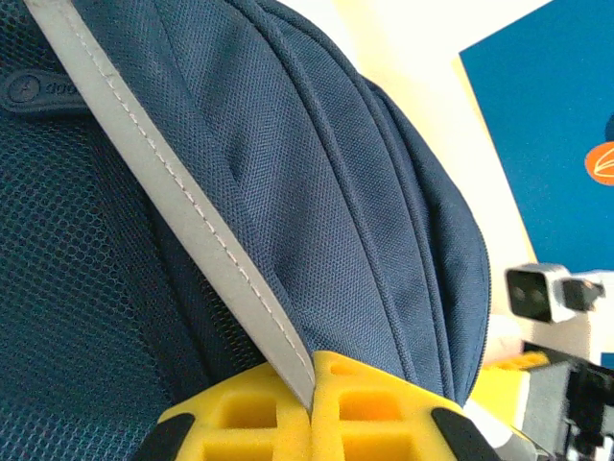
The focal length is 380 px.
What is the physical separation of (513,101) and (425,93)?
0.134 m

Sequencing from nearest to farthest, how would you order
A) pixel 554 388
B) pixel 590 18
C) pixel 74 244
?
pixel 74 244 → pixel 554 388 → pixel 590 18

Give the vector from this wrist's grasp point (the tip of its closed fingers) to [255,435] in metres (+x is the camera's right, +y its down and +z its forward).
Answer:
(-0.010, -0.002, -0.034)

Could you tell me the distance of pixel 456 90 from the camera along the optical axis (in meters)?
0.587

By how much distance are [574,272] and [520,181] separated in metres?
0.171

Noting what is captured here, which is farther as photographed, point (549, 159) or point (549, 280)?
point (549, 159)

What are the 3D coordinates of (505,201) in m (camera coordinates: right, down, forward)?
(0.323, -0.047, 0.613)

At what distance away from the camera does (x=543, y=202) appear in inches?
22.78

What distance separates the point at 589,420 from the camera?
0.242 metres

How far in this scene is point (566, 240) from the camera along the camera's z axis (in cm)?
58.2

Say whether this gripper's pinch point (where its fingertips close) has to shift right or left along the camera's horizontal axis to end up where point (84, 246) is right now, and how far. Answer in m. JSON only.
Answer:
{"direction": "left", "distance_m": 0.053}

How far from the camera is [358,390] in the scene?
0.071 m

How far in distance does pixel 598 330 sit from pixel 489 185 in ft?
1.267

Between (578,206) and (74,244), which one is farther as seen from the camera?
(578,206)

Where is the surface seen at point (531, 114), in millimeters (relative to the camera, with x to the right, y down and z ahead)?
(324, -166, 539)

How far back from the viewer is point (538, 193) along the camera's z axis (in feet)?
1.894

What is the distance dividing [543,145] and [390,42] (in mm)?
286

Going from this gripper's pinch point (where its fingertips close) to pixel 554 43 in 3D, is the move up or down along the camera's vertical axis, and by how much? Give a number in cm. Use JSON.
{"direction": "up", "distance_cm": 27.9}

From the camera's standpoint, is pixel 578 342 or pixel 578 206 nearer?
pixel 578 342

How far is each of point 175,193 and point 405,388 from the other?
0.056 metres

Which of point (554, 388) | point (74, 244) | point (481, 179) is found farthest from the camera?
point (481, 179)

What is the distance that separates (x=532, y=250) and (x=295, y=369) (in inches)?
26.33

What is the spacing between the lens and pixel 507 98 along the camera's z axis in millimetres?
549

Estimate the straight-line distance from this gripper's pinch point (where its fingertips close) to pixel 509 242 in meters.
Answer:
0.644

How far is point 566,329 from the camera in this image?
11.22 inches

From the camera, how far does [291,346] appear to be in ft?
0.222

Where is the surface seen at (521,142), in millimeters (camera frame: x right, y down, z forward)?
(321, -131, 562)
